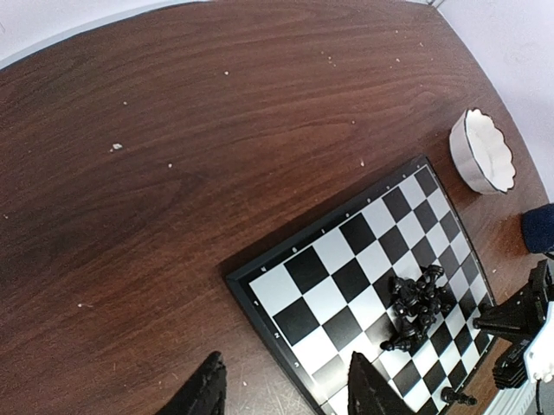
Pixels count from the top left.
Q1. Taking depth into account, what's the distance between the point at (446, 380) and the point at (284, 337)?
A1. around 213 mm

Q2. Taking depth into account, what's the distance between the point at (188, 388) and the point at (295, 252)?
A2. around 182 mm

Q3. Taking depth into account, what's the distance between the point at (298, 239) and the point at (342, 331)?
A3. around 92 mm

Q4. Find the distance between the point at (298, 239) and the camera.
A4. around 248 mm

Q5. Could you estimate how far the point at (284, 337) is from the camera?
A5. around 224 mm

